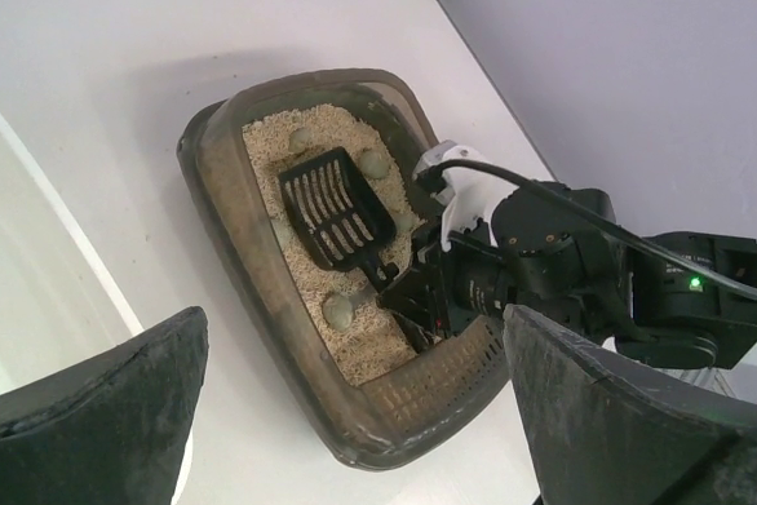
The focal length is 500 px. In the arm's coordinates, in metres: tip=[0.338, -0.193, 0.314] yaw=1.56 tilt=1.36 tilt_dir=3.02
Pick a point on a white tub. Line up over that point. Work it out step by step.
White tub: pixel (35, 304)
Spot straight below the gripper: (177, 433)
Offset right in the image ~ -0.117 m
Offset up in the image ~ 0.086 m
Image right, in the arm's axes = (cos(yaw), sin(yaw)) = (cos(1.56), sin(1.56)) = (0.011, 1.000)
Image up, in the arm's axes = (-sin(yaw), cos(yaw)) = (-1.000, 0.011)
Move = offset right * image right + offset up * image up = -0.117 * (0.011, 1.000) + 0.086 * (-1.000, 0.011) = (-0.087, -0.116) m
Target = tip + move = (0.338, -0.193) + (-0.087, -0.116) = (0.251, -0.309) m
Distance to move = sqrt((-0.087)**2 + (-0.116)**2) = 0.145 m
Lined up before the move (within 0.02 m)? 0.145 >= 0.02, so no
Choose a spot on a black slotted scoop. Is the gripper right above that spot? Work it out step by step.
Black slotted scoop: pixel (339, 217)
Spot straight below the gripper: (177, 433)
Offset right in the image ~ 0.123 m
Offset up in the image ~ 0.212 m
Image right, in the arm's axes = (cos(yaw), sin(yaw)) = (cos(1.56), sin(1.56)) = (0.011, 1.000)
Image up, in the arm's axes = (-sin(yaw), cos(yaw)) = (-1.000, 0.011)
Move = offset right * image right + offset up * image up = 0.123 * (0.011, 1.000) + 0.212 * (-1.000, 0.011) = (-0.211, 0.125) m
Target = tip + move = (0.338, -0.193) + (-0.211, 0.125) = (0.127, -0.068) m
Distance to move = sqrt((-0.211)**2 + 0.125**2) = 0.245 m
Lined up (within 0.02 m)? 0.245 >= 0.02, so no
